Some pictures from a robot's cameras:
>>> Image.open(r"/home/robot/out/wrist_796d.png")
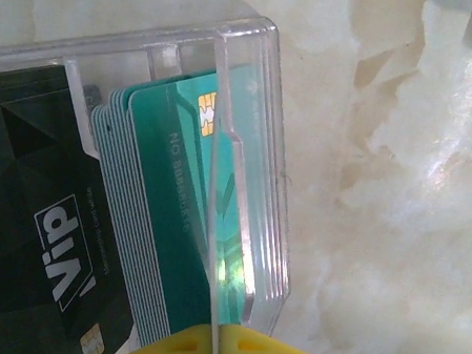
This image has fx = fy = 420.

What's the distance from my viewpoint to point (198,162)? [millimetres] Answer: 110
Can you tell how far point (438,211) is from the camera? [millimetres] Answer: 159
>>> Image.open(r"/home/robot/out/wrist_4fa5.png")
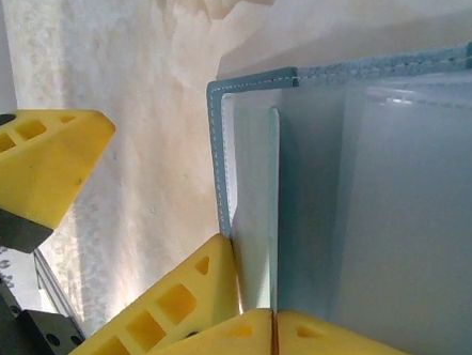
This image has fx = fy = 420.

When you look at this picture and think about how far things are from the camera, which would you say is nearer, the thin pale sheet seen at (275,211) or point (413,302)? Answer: point (413,302)
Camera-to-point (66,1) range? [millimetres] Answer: 296
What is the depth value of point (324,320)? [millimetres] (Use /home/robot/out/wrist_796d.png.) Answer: 174
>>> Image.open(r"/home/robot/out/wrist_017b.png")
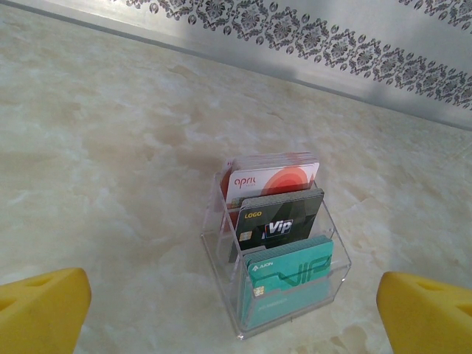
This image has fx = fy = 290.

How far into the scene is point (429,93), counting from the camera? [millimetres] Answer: 631
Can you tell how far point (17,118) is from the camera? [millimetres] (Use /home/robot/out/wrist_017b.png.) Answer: 283
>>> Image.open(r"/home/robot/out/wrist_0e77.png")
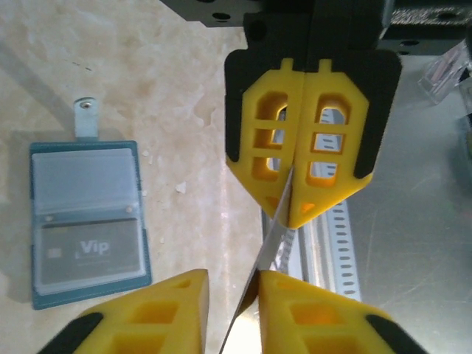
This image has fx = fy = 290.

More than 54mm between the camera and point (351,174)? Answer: Yep
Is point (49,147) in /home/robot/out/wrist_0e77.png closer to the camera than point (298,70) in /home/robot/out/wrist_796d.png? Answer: Nope
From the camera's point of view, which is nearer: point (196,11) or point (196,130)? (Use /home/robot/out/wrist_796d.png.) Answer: point (196,130)
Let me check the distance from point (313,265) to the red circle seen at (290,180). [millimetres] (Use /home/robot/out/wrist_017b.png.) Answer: 74
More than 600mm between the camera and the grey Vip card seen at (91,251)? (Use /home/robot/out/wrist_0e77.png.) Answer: Nope
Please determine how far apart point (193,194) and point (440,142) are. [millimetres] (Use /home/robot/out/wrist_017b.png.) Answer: 566
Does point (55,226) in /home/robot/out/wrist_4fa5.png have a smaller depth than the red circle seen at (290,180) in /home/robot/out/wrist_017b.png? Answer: Yep
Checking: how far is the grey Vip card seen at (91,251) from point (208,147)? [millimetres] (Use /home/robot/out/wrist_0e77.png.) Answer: 177
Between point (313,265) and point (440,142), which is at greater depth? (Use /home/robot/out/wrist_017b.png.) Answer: point (440,142)
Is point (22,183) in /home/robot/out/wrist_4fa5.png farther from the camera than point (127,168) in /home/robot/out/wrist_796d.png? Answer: Yep
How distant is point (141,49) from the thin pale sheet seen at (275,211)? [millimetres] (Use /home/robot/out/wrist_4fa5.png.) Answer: 124
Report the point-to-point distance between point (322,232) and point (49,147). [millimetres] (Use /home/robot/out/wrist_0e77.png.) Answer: 343
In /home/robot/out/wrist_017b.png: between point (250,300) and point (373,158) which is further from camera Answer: point (373,158)
